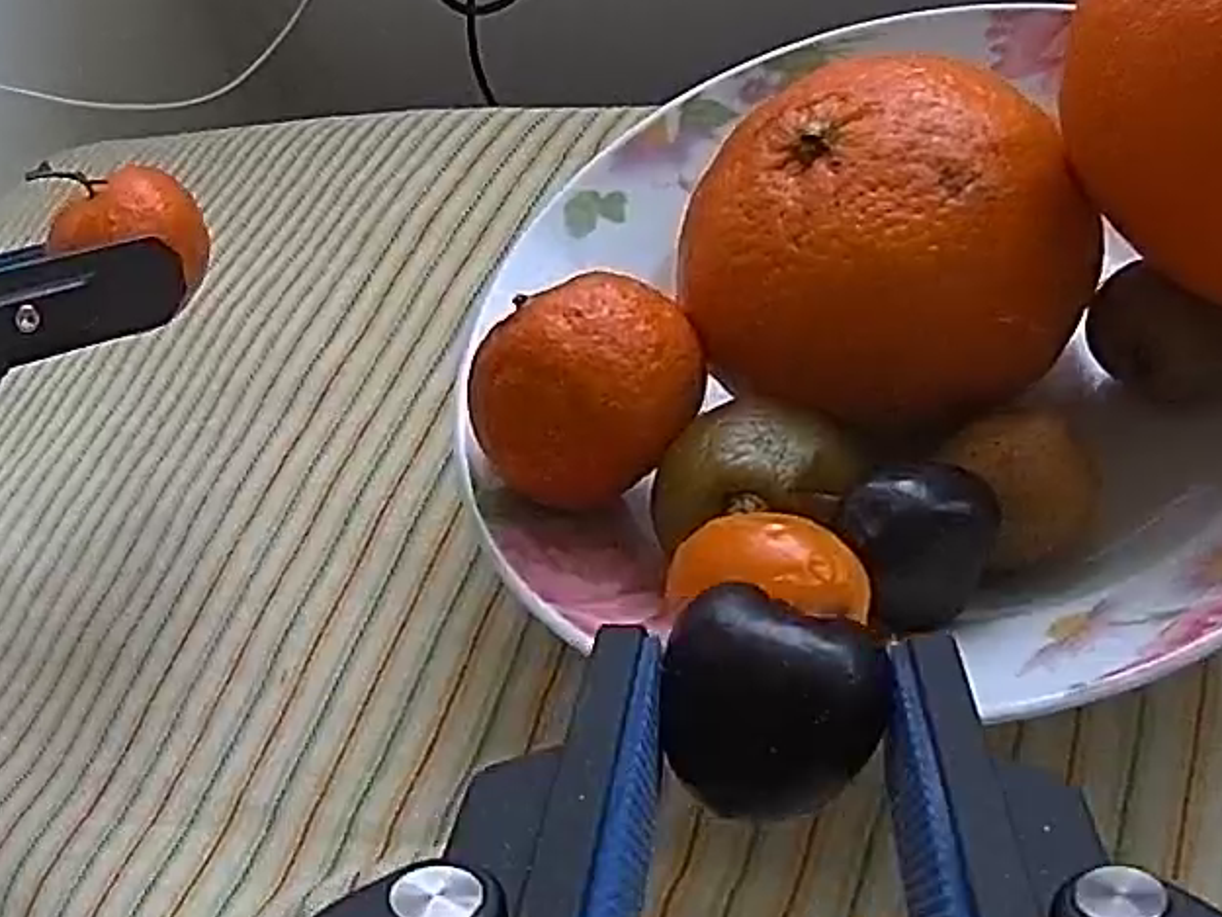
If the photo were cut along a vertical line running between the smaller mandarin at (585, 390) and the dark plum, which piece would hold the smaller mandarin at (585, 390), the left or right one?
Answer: left
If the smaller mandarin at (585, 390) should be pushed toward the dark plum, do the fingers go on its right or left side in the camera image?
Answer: left
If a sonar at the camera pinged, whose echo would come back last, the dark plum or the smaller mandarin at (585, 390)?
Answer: the smaller mandarin
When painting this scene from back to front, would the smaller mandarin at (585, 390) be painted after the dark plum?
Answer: no
